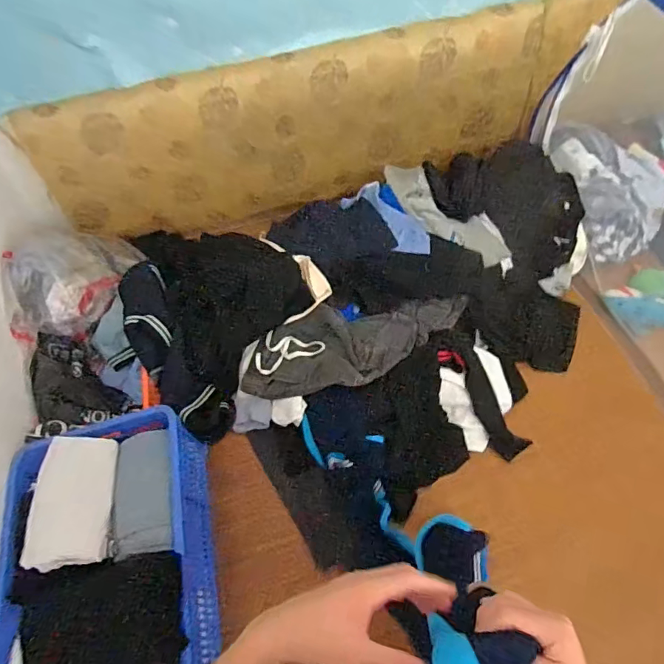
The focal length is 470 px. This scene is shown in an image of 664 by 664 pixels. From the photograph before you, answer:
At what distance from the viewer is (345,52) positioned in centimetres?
136.2

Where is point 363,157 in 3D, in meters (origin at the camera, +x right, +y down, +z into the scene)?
(0.105, -0.561, 1.592)

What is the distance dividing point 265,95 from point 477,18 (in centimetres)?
62.9

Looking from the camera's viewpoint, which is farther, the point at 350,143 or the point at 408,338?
the point at 350,143

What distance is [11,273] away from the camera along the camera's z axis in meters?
1.262

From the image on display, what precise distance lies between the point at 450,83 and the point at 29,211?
1.288 metres

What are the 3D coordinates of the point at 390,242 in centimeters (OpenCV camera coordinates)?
(16.7, -24.9, 136.4)

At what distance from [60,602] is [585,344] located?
54.57 inches

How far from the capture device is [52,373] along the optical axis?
1.270m

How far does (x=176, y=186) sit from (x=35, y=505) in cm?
95.7

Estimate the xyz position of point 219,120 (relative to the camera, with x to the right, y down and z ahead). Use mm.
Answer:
(-317, -592, 1398)

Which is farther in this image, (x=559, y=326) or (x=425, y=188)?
(x=425, y=188)

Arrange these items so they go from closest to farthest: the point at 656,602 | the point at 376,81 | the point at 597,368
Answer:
the point at 656,602 < the point at 597,368 < the point at 376,81

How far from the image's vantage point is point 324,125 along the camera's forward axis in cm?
149.4

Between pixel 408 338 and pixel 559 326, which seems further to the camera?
pixel 559 326

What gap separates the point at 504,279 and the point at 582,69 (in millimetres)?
602

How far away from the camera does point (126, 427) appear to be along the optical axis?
115.3cm

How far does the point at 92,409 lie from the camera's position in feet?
4.218

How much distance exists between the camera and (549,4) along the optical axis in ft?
4.582

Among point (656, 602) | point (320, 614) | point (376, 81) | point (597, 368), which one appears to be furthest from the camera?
point (376, 81)

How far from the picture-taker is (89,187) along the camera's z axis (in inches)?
55.06

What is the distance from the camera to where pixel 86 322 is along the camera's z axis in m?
1.345

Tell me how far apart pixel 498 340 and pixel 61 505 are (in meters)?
1.138
